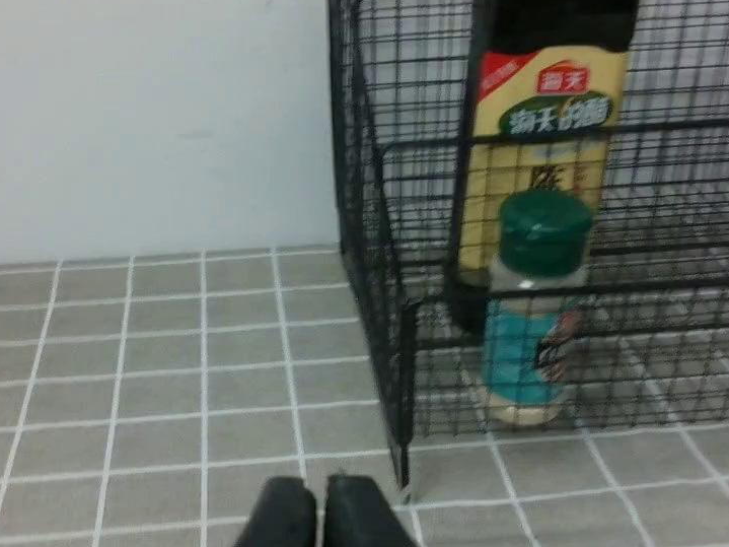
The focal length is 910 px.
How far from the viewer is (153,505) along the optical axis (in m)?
0.41

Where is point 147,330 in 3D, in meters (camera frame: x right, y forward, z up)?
(-0.128, 0.533, -0.034)

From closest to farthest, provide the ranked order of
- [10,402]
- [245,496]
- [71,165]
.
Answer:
[245,496] → [10,402] → [71,165]

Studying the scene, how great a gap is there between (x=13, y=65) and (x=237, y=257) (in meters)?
0.18

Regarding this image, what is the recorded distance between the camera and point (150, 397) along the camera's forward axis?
1.575ft

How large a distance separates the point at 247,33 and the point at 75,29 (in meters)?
0.10

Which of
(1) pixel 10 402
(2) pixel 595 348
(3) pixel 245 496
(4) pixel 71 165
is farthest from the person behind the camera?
(4) pixel 71 165

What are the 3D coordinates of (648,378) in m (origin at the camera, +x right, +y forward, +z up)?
(0.152, 0.503, -0.056)

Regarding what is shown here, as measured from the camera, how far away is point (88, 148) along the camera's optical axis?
573 millimetres

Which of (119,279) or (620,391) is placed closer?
(620,391)

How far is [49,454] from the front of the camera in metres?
0.44

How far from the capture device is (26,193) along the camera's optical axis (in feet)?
1.91

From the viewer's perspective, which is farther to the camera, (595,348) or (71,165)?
(71,165)

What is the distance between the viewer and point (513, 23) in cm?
39.0

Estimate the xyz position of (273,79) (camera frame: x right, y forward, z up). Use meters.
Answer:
(-0.056, 0.566, 0.119)

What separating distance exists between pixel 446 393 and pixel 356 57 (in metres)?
0.18

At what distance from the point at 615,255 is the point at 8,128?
0.39 metres

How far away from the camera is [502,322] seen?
391 mm

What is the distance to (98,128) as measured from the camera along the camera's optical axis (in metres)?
0.57

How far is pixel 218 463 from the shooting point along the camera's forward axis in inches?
17.25

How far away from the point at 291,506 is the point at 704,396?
433mm

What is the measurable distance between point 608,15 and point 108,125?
0.31 m

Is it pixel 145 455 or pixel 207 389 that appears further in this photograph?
pixel 207 389
